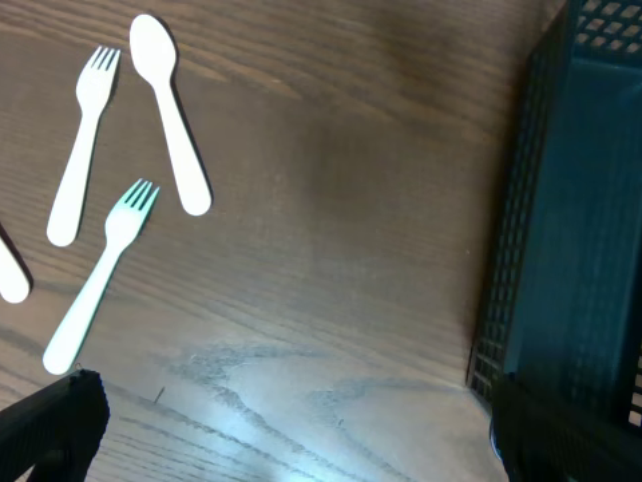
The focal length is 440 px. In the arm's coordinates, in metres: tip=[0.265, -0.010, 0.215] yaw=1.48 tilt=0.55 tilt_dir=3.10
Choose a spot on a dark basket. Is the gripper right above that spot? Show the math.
Dark basket: pixel (598, 322)
Spot straight below the gripper: (299, 317)
Error right in the picture ≈ 0.214 m
Error up in the picture ≈ 0.000 m
Picture right, in the arm's axes = (cos(yaw), sin(yaw)) = (cos(1.48), sin(1.48)) = (0.091, 0.996)
Picture up, in the arm's axes = (-sin(yaw), cos(yaw)) = (-0.996, 0.091)
Move = error right · picture right + error up · picture up = 0.214 · (0.091, 0.996) + 0.000 · (-0.996, 0.091) = (0.019, 0.213) m
Goal = tip + move = (0.265, -0.010) + (0.019, 0.213) = (0.284, 0.203) m
Length of the move = √(0.019² + 0.213²) = 0.214 m
Lined up (within 0.02 m)? 0.214 ≥ 0.02, so no
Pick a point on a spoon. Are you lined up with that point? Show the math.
Spoon: pixel (151, 47)
Spot straight below the gripper: (299, 317)
Error right in the picture ≈ -0.116 m
Error up in the picture ≈ 0.207 m
Picture right, in the arm's axes = (cos(yaw), sin(yaw)) = (cos(1.48), sin(1.48)) = (0.091, 0.996)
Picture up, in the arm's axes = (-sin(yaw), cos(yaw)) = (-0.996, 0.091)
Move = error right · picture right + error up · picture up = -0.116 · (0.091, 0.996) + 0.207 · (-0.996, 0.091) = (-0.217, -0.097) m
Goal = tip + move = (0.265, -0.010) + (-0.217, -0.097) = (0.048, -0.107) m
Length of the move = √((-0.217)² + (-0.097)²) = 0.238 m
Lined up (within 0.02 m)? 0.238 ≥ 0.02, so no
